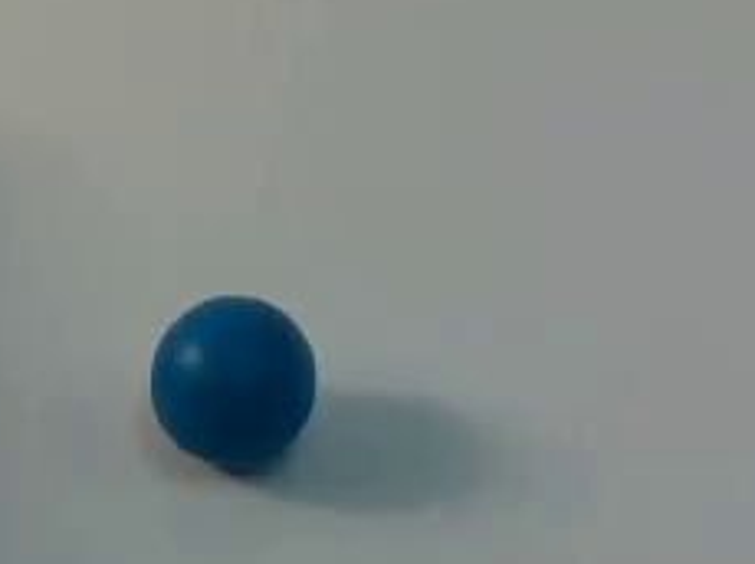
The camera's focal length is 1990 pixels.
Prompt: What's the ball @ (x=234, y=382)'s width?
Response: Around 4.2 cm, I'd say.

